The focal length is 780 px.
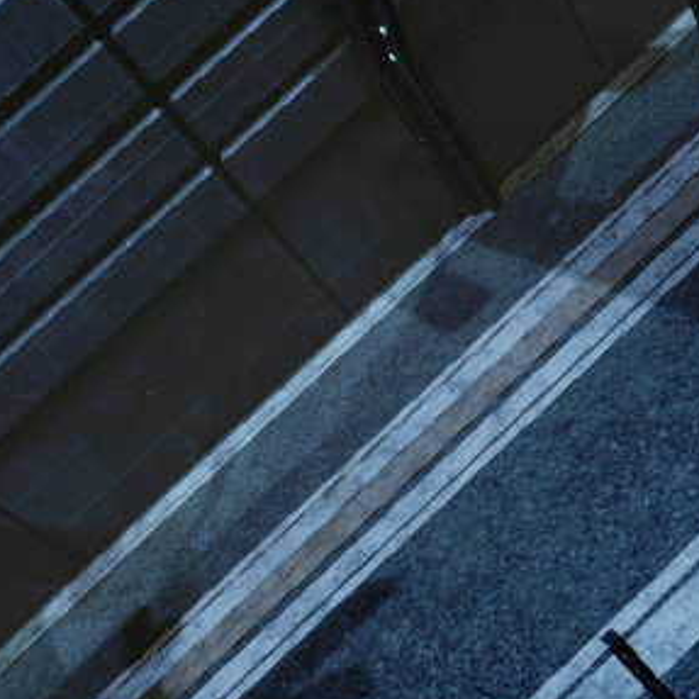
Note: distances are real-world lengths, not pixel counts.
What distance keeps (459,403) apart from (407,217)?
497cm

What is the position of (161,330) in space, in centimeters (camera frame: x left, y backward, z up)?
(272, -1297, 15)

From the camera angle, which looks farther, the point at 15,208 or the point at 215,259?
the point at 215,259

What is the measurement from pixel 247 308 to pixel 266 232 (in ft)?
3.92

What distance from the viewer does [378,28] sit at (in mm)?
11850

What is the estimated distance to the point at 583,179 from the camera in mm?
11804

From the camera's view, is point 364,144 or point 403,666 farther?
point 364,144

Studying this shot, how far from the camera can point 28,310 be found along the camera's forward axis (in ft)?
40.1

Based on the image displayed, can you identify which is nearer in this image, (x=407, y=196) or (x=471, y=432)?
(x=471, y=432)

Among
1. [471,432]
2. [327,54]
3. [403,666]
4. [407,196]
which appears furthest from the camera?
[407,196]

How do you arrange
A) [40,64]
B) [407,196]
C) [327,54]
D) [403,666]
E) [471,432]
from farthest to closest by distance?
[407,196] > [327,54] > [40,64] > [471,432] > [403,666]

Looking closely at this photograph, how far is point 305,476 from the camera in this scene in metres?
10.7

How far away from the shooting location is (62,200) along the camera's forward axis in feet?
39.5

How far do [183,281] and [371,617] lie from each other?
6.89 metres

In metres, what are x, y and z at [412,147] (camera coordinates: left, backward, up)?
(-1.15, -13.37, 3.08)

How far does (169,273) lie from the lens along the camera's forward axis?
12609 millimetres

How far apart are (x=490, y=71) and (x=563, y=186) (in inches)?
99.2

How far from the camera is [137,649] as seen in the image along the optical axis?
405 inches

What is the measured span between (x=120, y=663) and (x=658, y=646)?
7603 millimetres

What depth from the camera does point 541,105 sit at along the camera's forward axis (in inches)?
543

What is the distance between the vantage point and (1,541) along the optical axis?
13.0 m

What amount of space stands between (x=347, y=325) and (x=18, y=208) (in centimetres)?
479

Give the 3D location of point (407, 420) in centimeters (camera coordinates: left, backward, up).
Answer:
(-79, -1002, -94)
